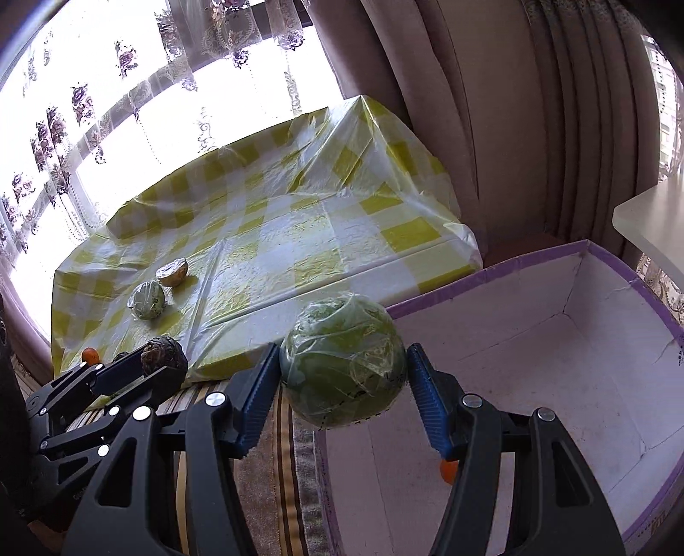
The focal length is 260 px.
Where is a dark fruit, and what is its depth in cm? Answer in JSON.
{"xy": [164, 352], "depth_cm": 13.2}
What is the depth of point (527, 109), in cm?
45.2
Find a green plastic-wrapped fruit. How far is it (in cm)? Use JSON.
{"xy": [342, 364], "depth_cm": 9.4}
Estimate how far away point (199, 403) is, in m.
0.071
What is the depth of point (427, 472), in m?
0.196
